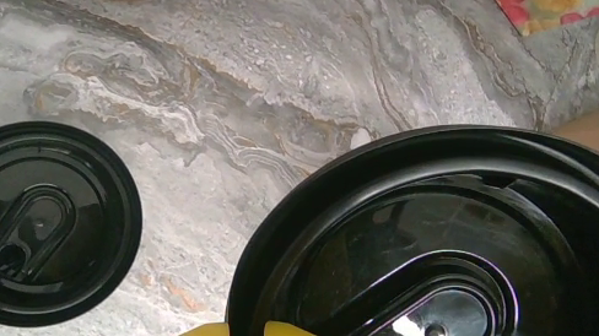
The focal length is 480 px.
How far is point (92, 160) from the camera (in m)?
0.226
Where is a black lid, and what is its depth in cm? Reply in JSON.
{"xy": [32, 221], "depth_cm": 22.5}
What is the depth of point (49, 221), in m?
0.228
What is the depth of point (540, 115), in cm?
43.4
